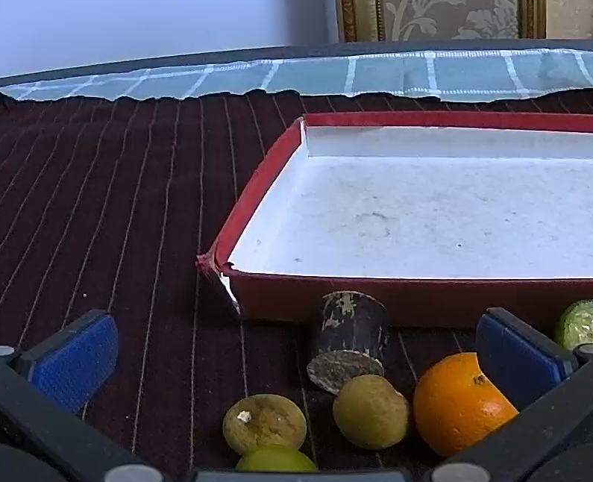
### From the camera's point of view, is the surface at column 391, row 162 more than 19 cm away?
yes

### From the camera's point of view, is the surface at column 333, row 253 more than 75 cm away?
no

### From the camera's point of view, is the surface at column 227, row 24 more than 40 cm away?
yes

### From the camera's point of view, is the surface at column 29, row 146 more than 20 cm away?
yes

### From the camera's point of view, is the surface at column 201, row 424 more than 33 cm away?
no

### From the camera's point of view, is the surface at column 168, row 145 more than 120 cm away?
no

